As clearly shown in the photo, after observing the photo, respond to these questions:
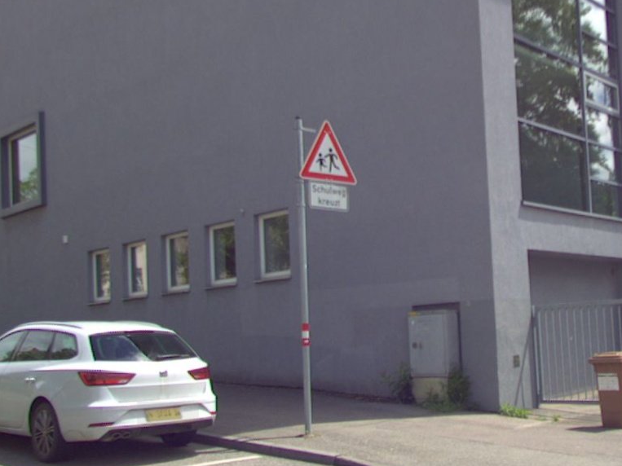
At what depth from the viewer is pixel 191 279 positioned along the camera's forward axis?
1688 centimetres

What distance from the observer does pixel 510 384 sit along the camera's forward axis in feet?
37.3

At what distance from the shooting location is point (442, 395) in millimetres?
11422

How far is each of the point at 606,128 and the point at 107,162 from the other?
36.7ft

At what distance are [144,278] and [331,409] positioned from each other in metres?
7.83

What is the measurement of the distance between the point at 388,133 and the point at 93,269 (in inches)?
391

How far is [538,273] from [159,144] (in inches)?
349

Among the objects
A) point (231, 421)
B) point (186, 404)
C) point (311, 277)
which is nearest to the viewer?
point (186, 404)

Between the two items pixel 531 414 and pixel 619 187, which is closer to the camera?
pixel 531 414

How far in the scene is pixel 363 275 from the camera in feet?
43.6

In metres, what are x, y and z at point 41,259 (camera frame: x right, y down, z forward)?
(-6.87, 0.71, 21.95)

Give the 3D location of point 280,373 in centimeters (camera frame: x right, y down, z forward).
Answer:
(-52, 247, 1467)

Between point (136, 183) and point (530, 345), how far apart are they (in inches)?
402

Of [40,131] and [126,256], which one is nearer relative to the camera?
[126,256]

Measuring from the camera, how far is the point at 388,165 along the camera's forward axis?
42.8 feet

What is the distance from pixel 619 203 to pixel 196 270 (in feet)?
27.8

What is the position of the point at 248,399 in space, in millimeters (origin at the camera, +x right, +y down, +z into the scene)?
(-977, 2569, 12920)

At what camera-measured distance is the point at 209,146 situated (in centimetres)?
1667

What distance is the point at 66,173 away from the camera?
830 inches

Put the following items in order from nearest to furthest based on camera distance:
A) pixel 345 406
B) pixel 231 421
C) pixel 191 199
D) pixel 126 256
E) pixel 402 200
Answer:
pixel 231 421 → pixel 345 406 → pixel 402 200 → pixel 191 199 → pixel 126 256

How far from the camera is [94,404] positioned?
8231 mm

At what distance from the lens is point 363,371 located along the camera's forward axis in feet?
43.2

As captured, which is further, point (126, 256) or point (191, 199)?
point (126, 256)
